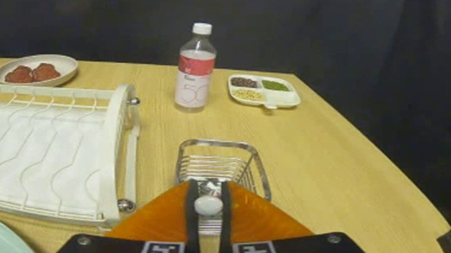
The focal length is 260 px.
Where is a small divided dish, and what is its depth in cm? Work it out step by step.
Location: (264, 90)
Endpoints: (227, 88), (299, 96)
Span in the image = sqrt((299 - 227)^2 + (96 - 88)^2) = 72 px
True span: about 16.0 cm
Distance from the camera = focal length * true span / span in the image = 260 * 16.0 / 72 = 57.8 cm
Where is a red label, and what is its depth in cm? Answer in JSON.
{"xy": [195, 69], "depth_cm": 42.4}
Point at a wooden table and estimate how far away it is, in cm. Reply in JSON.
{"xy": [339, 173], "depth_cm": 33.7}
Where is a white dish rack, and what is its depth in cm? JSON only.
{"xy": [10, 149], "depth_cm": 29.7}
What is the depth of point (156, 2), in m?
0.686
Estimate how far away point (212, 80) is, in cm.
63.3
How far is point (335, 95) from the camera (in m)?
0.849
